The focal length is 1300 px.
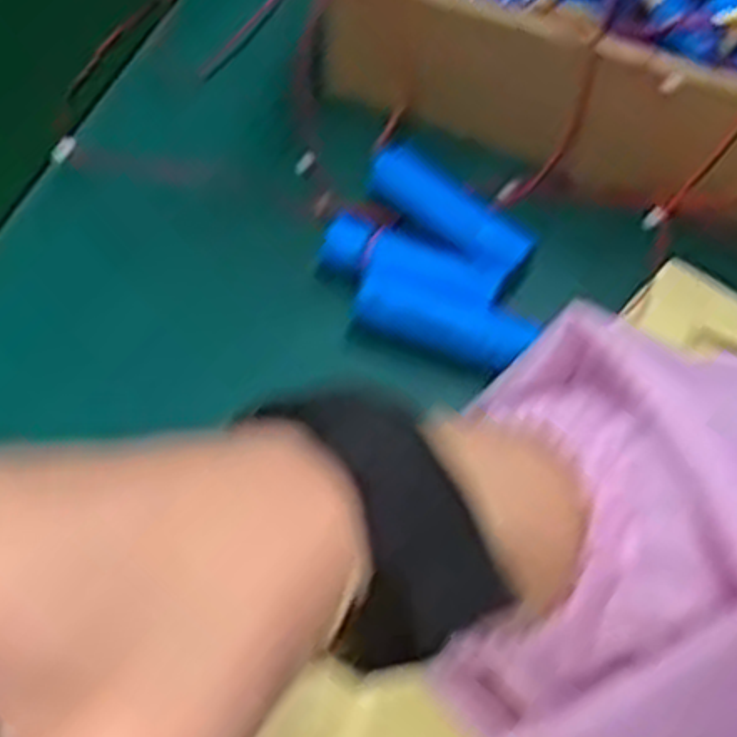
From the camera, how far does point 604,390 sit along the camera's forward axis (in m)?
0.290

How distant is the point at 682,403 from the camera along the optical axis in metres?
0.278

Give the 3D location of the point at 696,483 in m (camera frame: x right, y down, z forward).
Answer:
(0.067, 0.023, 0.265)

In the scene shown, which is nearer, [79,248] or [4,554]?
[4,554]

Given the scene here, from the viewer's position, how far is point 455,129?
1.661 feet

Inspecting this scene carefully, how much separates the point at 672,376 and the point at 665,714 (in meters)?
0.071

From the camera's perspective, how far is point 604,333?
293mm

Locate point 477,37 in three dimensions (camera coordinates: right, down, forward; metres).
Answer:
(0.039, -0.119, 0.463)

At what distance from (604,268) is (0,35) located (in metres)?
0.342

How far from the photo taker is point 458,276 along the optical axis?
0.461 metres

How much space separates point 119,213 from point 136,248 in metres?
0.014

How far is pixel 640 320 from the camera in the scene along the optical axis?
462 millimetres

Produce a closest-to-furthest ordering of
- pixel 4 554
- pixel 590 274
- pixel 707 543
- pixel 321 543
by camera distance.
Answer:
pixel 4 554
pixel 321 543
pixel 707 543
pixel 590 274

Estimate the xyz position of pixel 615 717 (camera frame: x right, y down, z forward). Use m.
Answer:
(0.052, 0.073, 0.275)

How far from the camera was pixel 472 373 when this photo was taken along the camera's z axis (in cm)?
45.7

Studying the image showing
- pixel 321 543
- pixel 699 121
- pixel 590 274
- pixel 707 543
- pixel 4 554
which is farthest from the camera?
pixel 590 274

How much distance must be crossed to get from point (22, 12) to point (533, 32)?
12.06 inches

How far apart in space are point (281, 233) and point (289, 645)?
0.893ft

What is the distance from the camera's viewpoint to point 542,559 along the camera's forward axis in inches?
10.75

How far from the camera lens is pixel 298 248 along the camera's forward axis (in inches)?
18.92

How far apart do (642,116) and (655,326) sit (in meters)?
0.075

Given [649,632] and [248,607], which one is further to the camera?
[649,632]

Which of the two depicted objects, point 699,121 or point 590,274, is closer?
point 699,121
